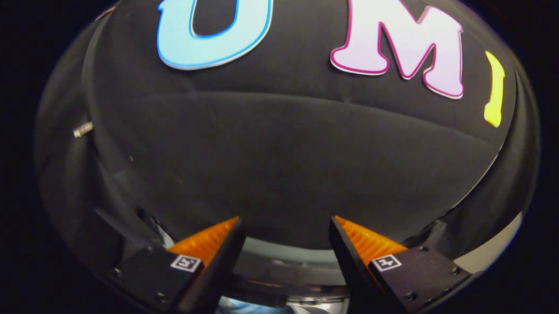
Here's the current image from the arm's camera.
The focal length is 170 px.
**Question:** Tell me the distance between the camera and point (429, 102). Use cm. A rough figure will do.
**Answer:** 27 centimetres

**Question:** Checking: how far is point (260, 37) from my camera right now, in cm? A rough figure will do.
**Answer:** 25 centimetres

**Question:** Quick one: depth of point (324, 64), in cm? A rough figure will do.
**Answer:** 27 centimetres

**Question:** camera to point (180, 47) distance pls
Use cm. A rough figure will do.
**Answer:** 27 centimetres

